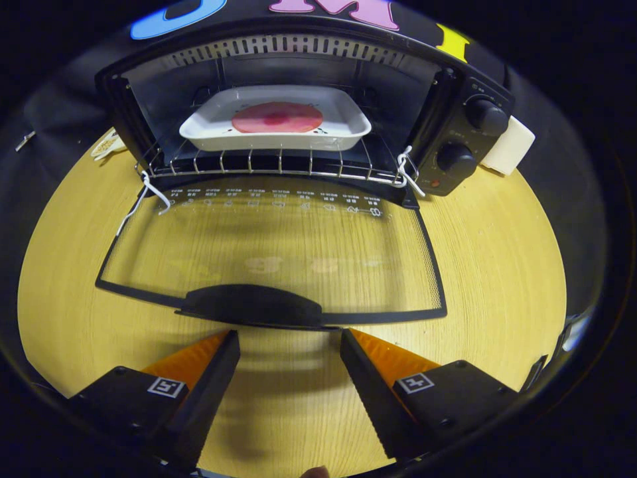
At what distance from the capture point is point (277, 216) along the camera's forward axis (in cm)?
19.0

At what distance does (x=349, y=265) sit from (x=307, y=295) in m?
0.04

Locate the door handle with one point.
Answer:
[252,305]

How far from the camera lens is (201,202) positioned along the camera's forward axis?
0.19 metres

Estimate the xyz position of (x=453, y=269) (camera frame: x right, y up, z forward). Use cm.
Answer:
(14.1, -3.3, 19.3)

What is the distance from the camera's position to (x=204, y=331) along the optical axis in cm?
13.3

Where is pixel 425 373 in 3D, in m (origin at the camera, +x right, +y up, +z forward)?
(0.051, -0.067, 0.071)

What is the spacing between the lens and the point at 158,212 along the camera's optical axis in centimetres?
17.5

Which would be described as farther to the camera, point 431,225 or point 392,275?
point 431,225

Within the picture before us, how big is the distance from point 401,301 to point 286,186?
161 mm

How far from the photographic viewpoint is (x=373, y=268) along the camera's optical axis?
0.590 feet

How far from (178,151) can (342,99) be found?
18.6cm

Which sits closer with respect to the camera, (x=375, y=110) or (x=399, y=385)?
(x=399, y=385)

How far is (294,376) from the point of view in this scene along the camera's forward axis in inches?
5.01

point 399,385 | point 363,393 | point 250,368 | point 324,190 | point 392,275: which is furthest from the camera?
point 324,190

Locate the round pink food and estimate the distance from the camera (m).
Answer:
(277, 117), 0.164 m

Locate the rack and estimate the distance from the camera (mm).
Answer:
(272, 166), 151 mm

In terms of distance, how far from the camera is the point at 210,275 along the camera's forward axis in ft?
0.51

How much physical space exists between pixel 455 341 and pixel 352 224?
6.57 inches

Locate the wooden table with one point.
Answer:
(491, 265)

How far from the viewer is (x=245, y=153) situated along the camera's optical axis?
146mm
